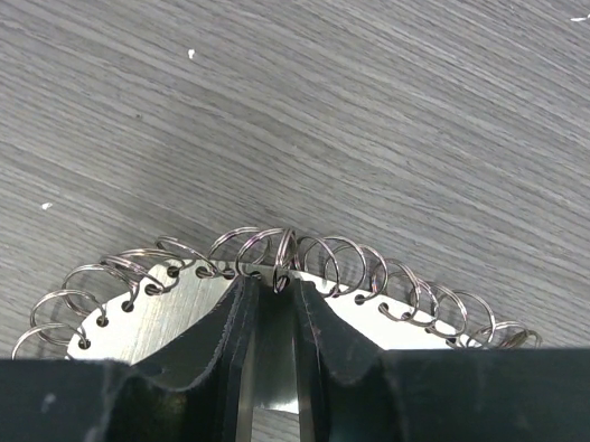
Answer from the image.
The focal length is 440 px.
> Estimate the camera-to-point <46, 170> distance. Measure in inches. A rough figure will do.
~6 in
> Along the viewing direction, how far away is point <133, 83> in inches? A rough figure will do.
~6 in
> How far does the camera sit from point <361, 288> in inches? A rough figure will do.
~6 in
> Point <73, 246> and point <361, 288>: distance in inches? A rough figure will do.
~4 in
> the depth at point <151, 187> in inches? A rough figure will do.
~6 in
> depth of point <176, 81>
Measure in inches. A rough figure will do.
~6 in
